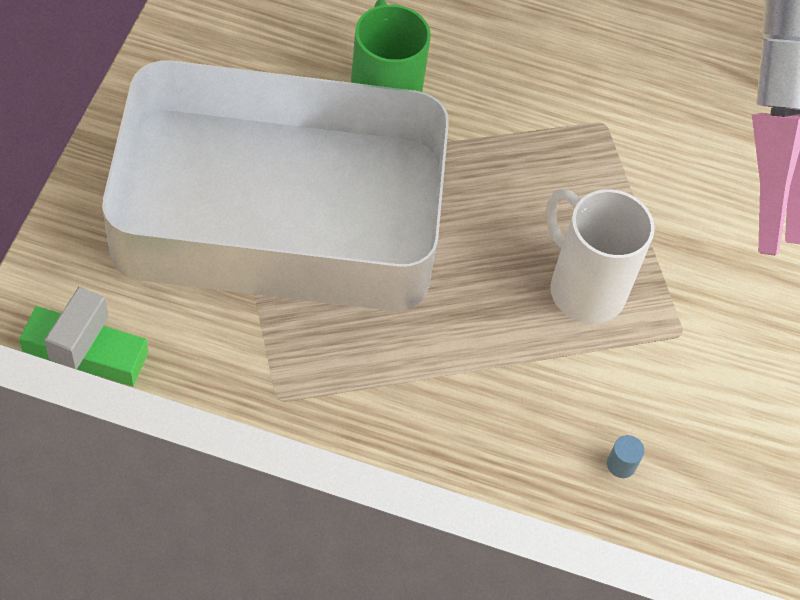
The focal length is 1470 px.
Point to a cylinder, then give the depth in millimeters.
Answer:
(625, 456), 1269 millimeters

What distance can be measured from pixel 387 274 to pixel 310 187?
0.529ft

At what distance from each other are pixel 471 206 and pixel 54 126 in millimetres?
1321

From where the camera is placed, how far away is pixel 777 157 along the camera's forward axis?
1.07 metres

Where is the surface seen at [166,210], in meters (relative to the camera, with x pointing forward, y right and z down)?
(1.395, -0.222, -0.085)

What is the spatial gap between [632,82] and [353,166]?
316 millimetres

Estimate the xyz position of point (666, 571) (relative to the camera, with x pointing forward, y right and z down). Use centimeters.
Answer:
(67.2, 12.2, 12.4)

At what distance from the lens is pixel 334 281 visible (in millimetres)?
1327

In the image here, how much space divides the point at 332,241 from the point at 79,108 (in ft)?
4.31

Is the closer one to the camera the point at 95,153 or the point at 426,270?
the point at 426,270

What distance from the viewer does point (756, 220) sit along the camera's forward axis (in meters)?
1.45

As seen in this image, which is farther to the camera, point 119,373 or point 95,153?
point 95,153

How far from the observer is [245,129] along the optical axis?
145.2cm

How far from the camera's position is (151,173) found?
4.644 feet

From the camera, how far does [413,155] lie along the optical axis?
1453 mm

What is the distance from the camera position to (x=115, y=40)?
2661 millimetres

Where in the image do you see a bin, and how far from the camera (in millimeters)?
(277, 185), 1421 millimeters

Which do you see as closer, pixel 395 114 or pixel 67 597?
pixel 67 597

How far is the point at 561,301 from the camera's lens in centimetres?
136.8
